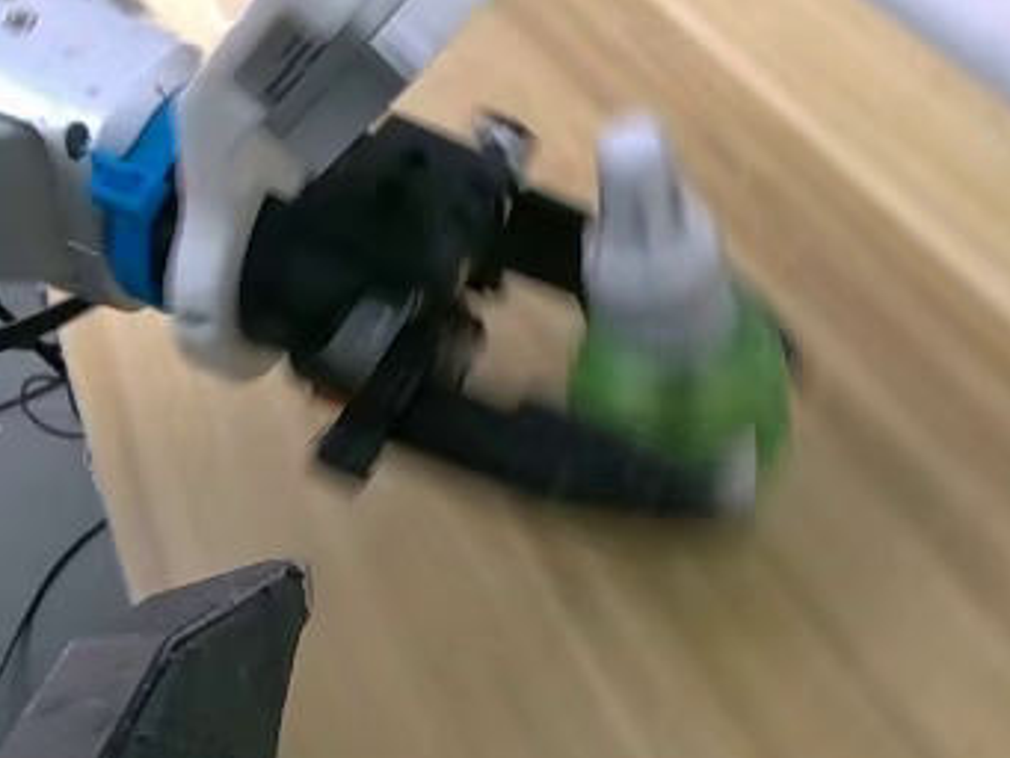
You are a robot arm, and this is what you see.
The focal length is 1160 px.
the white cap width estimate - 2.8 cm.
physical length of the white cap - 5.1 cm.
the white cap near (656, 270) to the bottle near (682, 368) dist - 2.3 cm.
